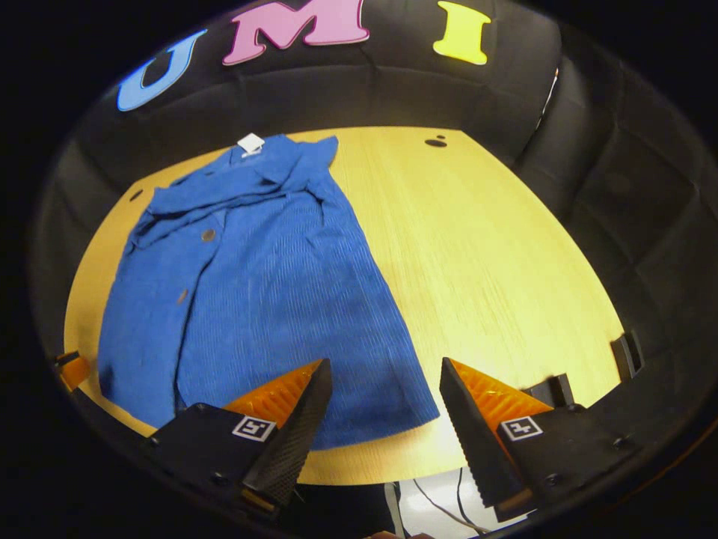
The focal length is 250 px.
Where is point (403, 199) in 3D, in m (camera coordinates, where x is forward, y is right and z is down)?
(0.340, 0.065, -0.119)

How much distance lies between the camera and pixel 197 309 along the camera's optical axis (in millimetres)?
222

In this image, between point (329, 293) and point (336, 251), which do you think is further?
point (336, 251)

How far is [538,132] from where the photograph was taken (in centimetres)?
50.6

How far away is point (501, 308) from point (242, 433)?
255mm

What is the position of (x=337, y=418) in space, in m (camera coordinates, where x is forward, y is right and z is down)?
(0.159, -0.021, 0.137)

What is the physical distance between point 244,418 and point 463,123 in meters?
0.838

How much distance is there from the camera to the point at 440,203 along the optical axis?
33.4 cm

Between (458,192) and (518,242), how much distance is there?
14.2cm

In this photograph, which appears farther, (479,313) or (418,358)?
(479,313)

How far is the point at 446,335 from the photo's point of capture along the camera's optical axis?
208mm

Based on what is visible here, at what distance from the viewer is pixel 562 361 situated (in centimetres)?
17.1

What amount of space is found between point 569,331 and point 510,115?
738 millimetres

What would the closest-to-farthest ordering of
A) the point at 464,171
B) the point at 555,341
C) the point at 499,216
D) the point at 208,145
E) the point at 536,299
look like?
the point at 555,341 < the point at 536,299 < the point at 499,216 < the point at 464,171 < the point at 208,145

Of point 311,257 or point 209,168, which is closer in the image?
point 311,257

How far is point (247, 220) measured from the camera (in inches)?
12.21

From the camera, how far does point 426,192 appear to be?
13.87 inches

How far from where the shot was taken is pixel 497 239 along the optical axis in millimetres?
284

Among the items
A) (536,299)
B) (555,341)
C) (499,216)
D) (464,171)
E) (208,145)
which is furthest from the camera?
(208,145)

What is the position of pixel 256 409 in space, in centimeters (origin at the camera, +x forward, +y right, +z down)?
(8.5, -4.9, 7.2)

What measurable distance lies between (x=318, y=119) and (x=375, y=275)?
1.882 ft

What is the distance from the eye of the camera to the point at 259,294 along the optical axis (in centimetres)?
23.5

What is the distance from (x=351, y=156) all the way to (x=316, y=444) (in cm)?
52.1
